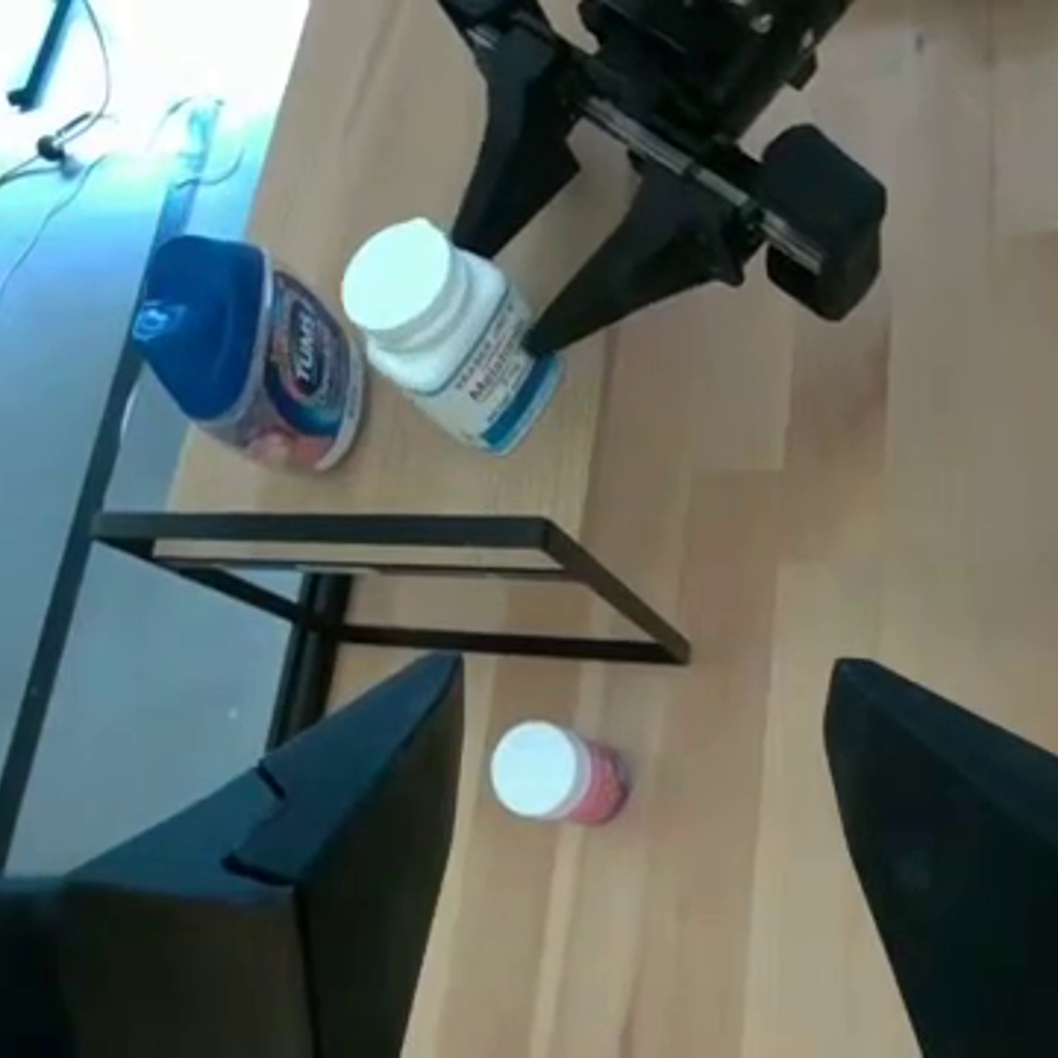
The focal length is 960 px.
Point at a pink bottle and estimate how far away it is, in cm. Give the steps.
Location: (562, 777)
Edges: (554, 822), (563, 726)
Size in pixels = sqrt((563 - 554)^2 + (822 - 726)^2) = 96 px
True size ≈ 3.9 cm
Distance from the camera = focal length * true size / size in pixels = 960 * 3.9 / 96 = 39.0 cm
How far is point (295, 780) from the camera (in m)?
0.073
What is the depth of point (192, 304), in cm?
30.9
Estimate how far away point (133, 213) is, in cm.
206.6
